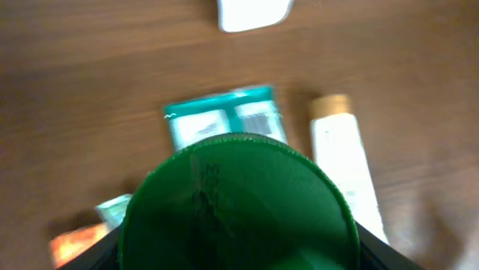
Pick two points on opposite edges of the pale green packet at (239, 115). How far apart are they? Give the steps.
Physical size ≈ 14.2 cm
Opposite edges: (168, 121), (279, 113)
Size in the image = √((279 - 168)² + (121 - 113)²) = 111 px
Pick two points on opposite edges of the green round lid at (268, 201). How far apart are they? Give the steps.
Physical size ≈ 5.8 cm
Opposite edges: (130, 201), (345, 201)
Size in the image = 345 - 130 = 215 px
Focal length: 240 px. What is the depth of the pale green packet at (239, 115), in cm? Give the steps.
Depth = focal length × physical size / size in the image = 240 × 14.2 / 111 = 30.7 cm
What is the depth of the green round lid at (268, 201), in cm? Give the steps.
Depth = focal length × physical size / size in the image = 240 × 5.8 / 215 = 6.5 cm
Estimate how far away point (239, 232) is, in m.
0.066
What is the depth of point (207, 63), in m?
0.331
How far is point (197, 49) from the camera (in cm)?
33.3
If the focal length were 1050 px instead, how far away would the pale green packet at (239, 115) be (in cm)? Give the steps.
Depth = focal length × physical size / size in the image = 1050 × 14.2 / 111 = 134.3 cm
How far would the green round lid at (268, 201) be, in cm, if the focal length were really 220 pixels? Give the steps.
Depth = focal length × physical size / size in the image = 220 × 5.8 / 215 = 5.9 cm
